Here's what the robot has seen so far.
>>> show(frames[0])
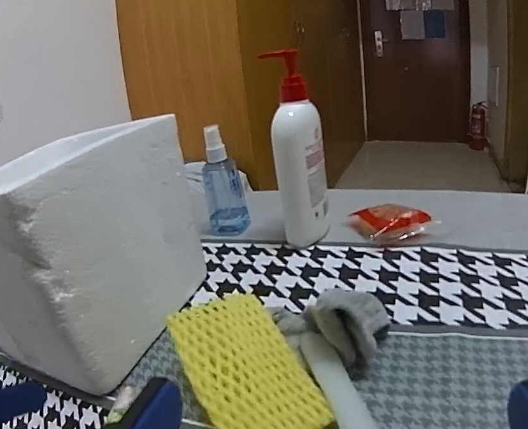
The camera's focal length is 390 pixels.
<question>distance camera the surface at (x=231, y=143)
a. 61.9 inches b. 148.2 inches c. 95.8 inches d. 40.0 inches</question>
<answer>a.</answer>
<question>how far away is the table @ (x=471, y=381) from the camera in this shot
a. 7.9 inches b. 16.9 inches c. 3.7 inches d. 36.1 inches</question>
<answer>a.</answer>
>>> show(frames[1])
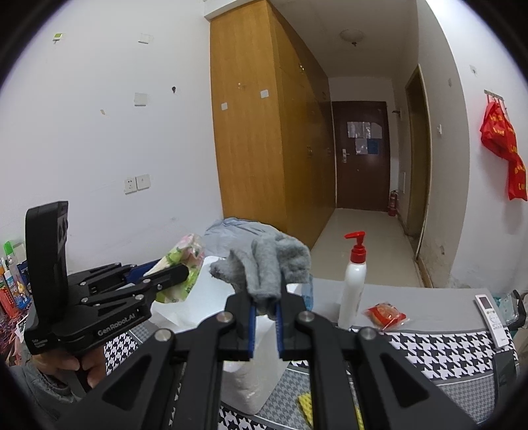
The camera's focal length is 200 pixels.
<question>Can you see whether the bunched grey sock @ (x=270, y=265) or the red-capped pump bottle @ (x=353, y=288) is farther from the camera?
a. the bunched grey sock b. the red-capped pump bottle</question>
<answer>b.</answer>
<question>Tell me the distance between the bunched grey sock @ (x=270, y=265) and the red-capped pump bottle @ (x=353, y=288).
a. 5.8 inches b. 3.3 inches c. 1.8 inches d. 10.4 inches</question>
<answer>d.</answer>
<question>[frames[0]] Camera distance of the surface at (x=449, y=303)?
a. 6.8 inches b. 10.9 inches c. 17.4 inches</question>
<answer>b.</answer>
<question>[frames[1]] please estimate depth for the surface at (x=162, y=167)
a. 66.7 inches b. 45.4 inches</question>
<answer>b.</answer>
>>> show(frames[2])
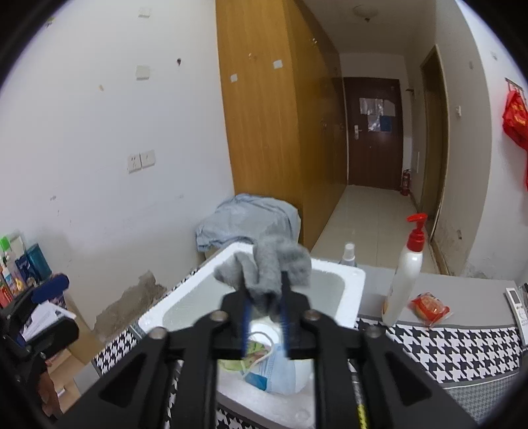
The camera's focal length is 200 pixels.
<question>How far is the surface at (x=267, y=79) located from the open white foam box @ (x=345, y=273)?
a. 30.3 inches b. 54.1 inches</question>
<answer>b.</answer>
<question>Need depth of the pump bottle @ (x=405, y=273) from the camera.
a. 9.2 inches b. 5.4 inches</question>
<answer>a.</answer>
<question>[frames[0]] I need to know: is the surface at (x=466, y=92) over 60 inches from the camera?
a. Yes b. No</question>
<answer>a.</answer>
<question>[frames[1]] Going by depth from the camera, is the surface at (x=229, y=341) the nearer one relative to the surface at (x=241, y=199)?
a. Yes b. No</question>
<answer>a.</answer>
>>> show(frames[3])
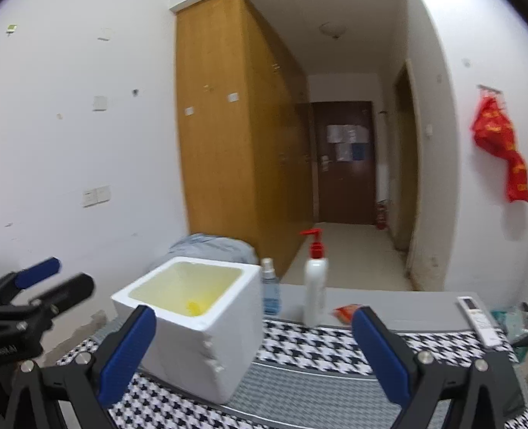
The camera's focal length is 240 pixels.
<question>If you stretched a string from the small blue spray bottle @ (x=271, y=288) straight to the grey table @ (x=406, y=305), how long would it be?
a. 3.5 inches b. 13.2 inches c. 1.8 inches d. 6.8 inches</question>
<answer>b.</answer>
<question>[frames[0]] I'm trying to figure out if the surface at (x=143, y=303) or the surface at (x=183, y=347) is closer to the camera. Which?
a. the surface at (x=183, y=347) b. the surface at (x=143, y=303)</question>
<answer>a.</answer>
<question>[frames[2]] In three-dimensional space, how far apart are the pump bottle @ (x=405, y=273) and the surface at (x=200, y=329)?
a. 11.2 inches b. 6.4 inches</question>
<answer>a.</answer>
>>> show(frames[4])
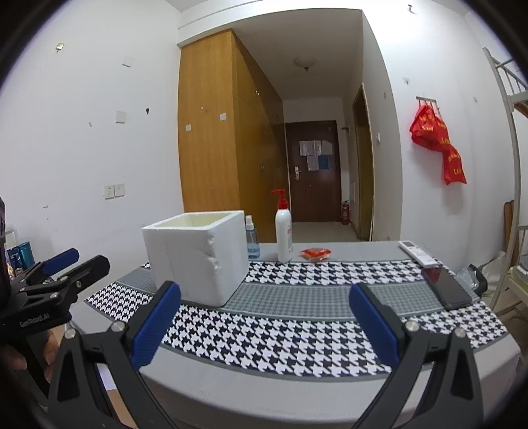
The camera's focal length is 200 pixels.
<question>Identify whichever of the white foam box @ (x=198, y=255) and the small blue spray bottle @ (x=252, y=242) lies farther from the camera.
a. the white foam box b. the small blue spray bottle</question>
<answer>b.</answer>
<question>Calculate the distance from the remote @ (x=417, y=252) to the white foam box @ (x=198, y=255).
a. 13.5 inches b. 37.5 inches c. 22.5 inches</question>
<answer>c.</answer>
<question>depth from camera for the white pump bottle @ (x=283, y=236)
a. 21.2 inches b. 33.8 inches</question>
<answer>a.</answer>
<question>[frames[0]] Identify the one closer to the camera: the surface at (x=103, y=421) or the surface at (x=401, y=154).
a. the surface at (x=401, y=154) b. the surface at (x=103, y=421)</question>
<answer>b.</answer>
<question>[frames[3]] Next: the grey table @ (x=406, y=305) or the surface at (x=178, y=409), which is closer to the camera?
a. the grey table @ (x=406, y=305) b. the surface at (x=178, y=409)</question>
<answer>b.</answer>
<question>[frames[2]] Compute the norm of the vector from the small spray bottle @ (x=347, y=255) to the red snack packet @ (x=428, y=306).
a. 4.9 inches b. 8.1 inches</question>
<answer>b.</answer>
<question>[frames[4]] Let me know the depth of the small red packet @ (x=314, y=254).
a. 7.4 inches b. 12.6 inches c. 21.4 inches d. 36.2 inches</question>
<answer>c.</answer>
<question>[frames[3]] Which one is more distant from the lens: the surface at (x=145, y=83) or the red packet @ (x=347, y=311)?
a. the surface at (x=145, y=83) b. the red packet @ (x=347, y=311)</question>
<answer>a.</answer>
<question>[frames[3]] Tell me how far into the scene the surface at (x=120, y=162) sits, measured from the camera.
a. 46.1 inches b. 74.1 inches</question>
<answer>a.</answer>
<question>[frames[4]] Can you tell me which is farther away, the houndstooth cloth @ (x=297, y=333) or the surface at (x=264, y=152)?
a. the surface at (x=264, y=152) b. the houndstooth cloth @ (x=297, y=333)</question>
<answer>a.</answer>
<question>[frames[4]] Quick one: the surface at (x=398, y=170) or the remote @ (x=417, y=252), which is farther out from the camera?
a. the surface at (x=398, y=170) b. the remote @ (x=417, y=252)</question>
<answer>a.</answer>
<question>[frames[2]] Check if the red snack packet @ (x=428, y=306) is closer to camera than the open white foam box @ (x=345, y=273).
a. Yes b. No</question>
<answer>b.</answer>
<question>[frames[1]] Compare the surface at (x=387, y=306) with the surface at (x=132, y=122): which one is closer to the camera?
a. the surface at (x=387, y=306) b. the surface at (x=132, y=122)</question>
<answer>a.</answer>
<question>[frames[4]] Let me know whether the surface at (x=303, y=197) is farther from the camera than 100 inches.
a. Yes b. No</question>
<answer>a.</answer>
